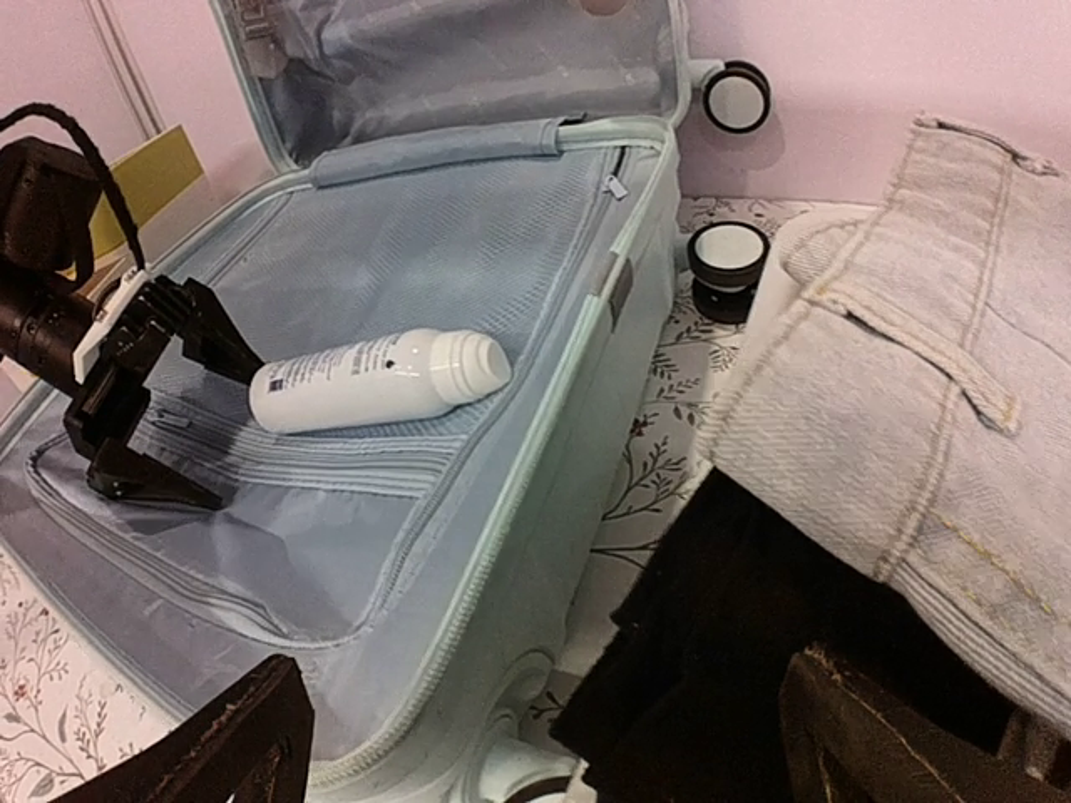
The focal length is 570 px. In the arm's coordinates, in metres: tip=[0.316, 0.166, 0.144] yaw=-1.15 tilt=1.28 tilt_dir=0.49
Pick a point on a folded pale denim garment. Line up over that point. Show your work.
Folded pale denim garment: pixel (904, 385)
Where the gripper would land: (571, 718)
Offset right in the picture ≈ 0.077 m
Offset up in the picture ≈ 0.035 m
Picture right, in the arm's axes = (cos(yaw), sin(yaw)) = (cos(-1.15), sin(-1.15)) = (0.408, -0.913)
Picture up, in the arm's axes = (-sin(yaw), cos(yaw)) = (0.913, 0.408)
Move = offset right * picture right + offset up * picture up = 0.077 * (0.408, -0.913) + 0.035 * (0.913, 0.408) = (0.063, -0.056) m
Target = tip + move = (0.316, 0.166) + (0.063, -0.056) = (0.379, 0.110) m
Distance to move = sqrt(0.063^2 + (-0.056)^2) = 0.084 m
Lined up to begin with (within 0.02 m)? 0.084 >= 0.02, so no
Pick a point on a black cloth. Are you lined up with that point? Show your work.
Black cloth: pixel (737, 671)
Where the gripper would land: (571, 718)
Offset right in the picture ≈ 0.035 m
Offset up in the picture ≈ 0.000 m
Picture right, in the arm's axes = (cos(yaw), sin(yaw)) = (cos(-1.15), sin(-1.15)) = (0.408, -0.913)
Picture up, in the arm's axes = (-sin(yaw), cos(yaw)) = (0.913, 0.408)
Move = offset right * picture right + offset up * picture up = 0.035 * (0.408, -0.913) + 0.000 * (0.913, 0.408) = (0.014, -0.032) m
Target = tip + move = (0.316, 0.166) + (0.014, -0.032) = (0.330, 0.134) m
Distance to move = sqrt(0.014^2 + (-0.032)^2) = 0.035 m
Lined up (within 0.02 m)? 0.035 >= 0.02, so no
